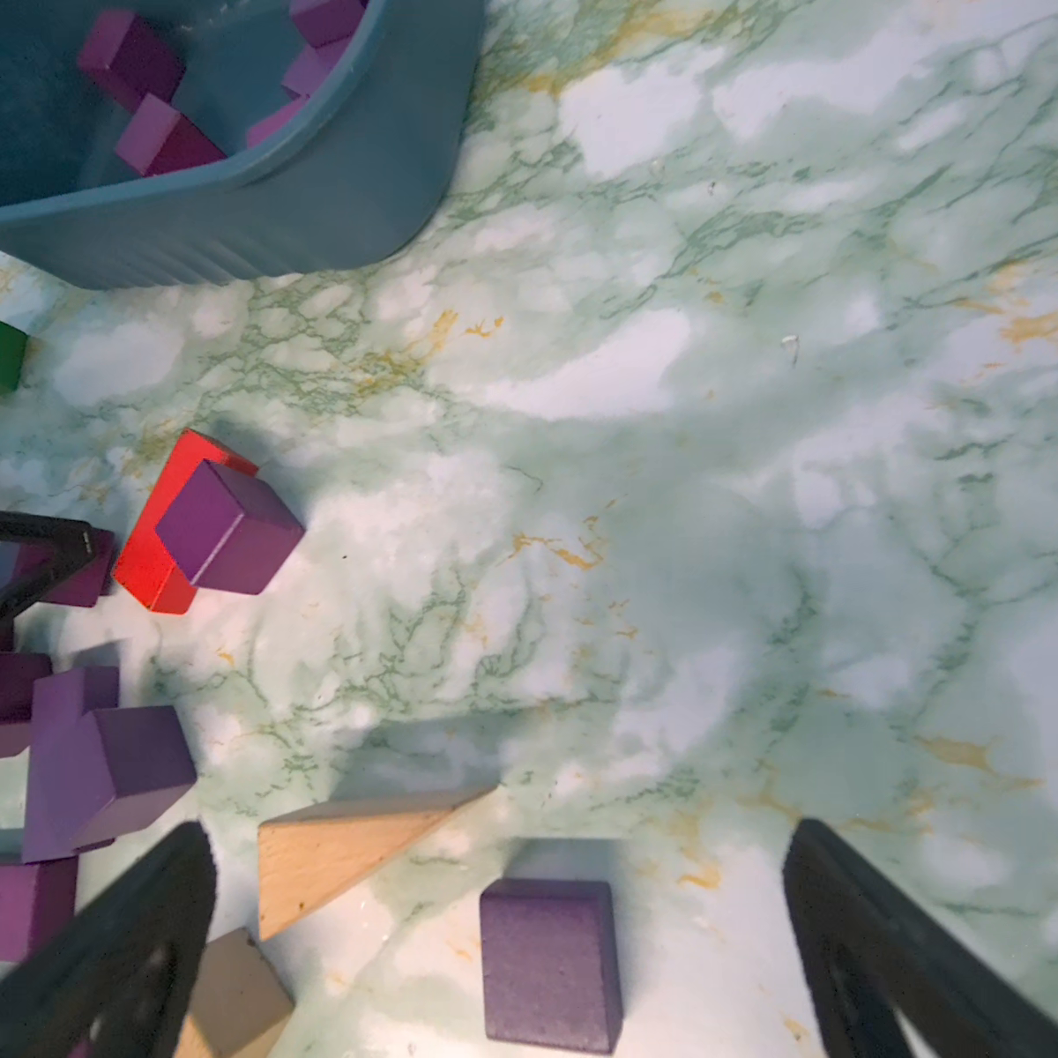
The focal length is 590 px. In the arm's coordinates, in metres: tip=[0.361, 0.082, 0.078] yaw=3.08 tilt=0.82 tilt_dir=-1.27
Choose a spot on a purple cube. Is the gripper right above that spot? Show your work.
Purple cube: at (547, 923)
Spot straight below the gripper: (579, 796)
Offset right in the image ≈ -0.006 m
Offset up in the image ≈ -0.024 m
Image right, in the arm's axes = (cos(yaw), sin(yaw)) = (cos(3.08), sin(3.08)) = (-0.998, 0.062)
Image up, in the arm's axes = (-sin(yaw), cos(yaw)) = (-0.062, -0.998)
Move = offset right × image right + offset up × image up = -0.006 × (-0.998, 0.062) + (-0.024) × (-0.062, -0.998) = (0.007, 0.024) m
Goal = tip + move = (0.361, 0.082) + (0.007, 0.024) = (0.368, 0.106) m
Length of the move = √(0.007² + 0.024²) = 0.025 m
Lined up (within 0.02 m)? 0.025 ≥ 0.02, so no
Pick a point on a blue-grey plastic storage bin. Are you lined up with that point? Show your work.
Blue-grey plastic storage bin: at (317, 200)
Spot straight below the gripper: (579, 796)
Offset right in the image ≈ -0.064 m
Offset up in the image ≈ 0.160 m
Image right, in the arm's axes = (cos(yaw), sin(yaw)) = (cos(3.08), sin(3.08)) = (-0.998, 0.062)
Image up, in the arm's axes = (-sin(yaw), cos(yaw)) = (-0.062, -0.998)
Move = offset right × image right + offset up × image up = -0.064 × (-0.998, 0.062) + 0.160 × (-0.062, -0.998) = (0.054, -0.164) m
Goal = tip + move = (0.361, 0.082) + (0.054, -0.164) = (0.415, -0.082) m
Length of the move = √(0.054² + (-0.164)²) = 0.173 m
Lined up (within 0.02 m)? 0.173 ≥ 0.02, so no
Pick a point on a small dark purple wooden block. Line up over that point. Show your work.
Small dark purple wooden block: at (129, 60)
Spot straight below the gripper: (579, 796)
Offset right in the image ≈ -0.195 m
Offset up in the image ≈ 0.293 m
Image right, in the arm's axes = (cos(yaw), sin(yaw)) = (cos(3.08), sin(3.08)) = (-0.998, 0.062)
Image up, in the arm's axes = (-sin(yaw), cos(yaw)) = (-0.062, -0.998)
Move = offset right × image right + offset up × image up = -0.195 × (-0.998, 0.062) + 0.293 × (-0.062, -0.998) = (0.176, -0.305) m
Goal = tip + move = (0.361, 0.082) + (0.176, -0.305) = (0.537, -0.223) m
Length of the move = √(0.176² + (-0.305)²) = 0.352 m
Already lined up (within 0.02 m)? 0.352 ≥ 0.02, so no
